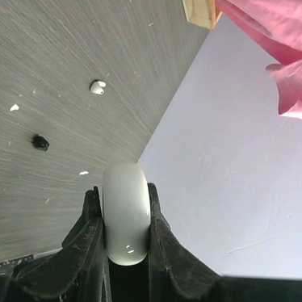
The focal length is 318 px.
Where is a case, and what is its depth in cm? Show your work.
Pixel: (126, 211)
Edges: (122, 162), (129, 265)
Size in the image = sqrt((129 - 122)^2 + (265 - 162)^2) = 103 px
Real size ≈ 4.5 cm
Distance = focal length * real size / size in the image = 318 * 4.5 / 103 = 13.9 cm
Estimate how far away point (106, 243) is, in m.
0.136
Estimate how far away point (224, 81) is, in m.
0.793
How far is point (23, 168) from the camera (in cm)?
35.6
